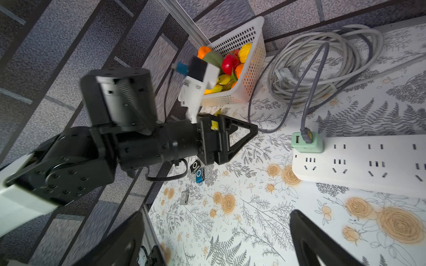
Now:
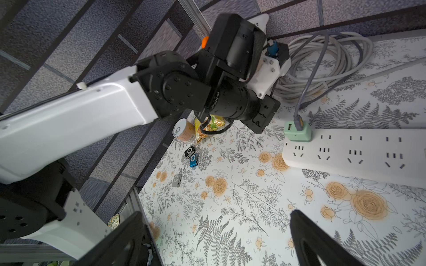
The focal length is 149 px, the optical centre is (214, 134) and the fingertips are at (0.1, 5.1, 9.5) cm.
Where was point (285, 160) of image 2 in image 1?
[296, 174]
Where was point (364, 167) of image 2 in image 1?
[390, 181]
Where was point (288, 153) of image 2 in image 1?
[298, 167]
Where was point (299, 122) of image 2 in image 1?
[307, 135]
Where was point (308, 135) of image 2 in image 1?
[318, 146]
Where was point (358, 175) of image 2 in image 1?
[383, 190]
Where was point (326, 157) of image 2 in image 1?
[342, 170]
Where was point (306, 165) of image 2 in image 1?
[321, 179]
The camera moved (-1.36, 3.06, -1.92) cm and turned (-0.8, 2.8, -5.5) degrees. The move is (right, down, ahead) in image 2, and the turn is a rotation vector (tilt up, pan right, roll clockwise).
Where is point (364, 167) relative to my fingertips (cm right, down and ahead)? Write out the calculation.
In image 1: (390, 181)
Lens distortion: small
With the camera's turn undone = (390, 181) rotated by (0.8, -2.8, 5.5) degrees = (368, 192)
Shift in y = 192 - 167 = 25 px
Pixels from centre = 192 - 134 = 58 px
Depth = (focal length · move down - pixels from centre · move ahead) / shift = (149 · 3.06 - 58 · (-1.92)) / 25 = (455.94 - (-111.36)) / 25 = 567.3 / 25 = 22.7 cm
Right of the camera ≈ 22.8 cm
Down from the camera ≈ 4.8 cm
Offset = (right, down, depth) - fingertips = (22.8, 4.8, 22.7) - (0.1, 5.1, 9.5) = (22.7, -0.3, 13.2) cm
Would the fingertips close on that exact spot? no
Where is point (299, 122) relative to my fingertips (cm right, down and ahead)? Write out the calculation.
In image 1: (307, 135)
Lens distortion: small
With the camera's turn undone = (307, 135) rotated by (0.8, -2.8, 5.5) degrees = (297, 141)
Shift in y = 141 - 122 = 19 px
Pixels from centre = 141 - 134 = 7 px
Depth = (focal length · move down - pixels from centre · move ahead) / shift = (149 · 3.06 - 7 · (-1.92)) / 19 = (455.94 - (-13.44)) / 19 = 469.38 / 19 = 24.7 cm
Right of the camera ≈ 13.9 cm
Down from the camera ≈ -1.8 cm
Offset = (right, down, depth) - fingertips = (13.9, -1.8, 24.7) - (0.1, 5.1, 9.5) = (13.8, -6.9, 15.2) cm
Would the fingertips close on that exact spot? no
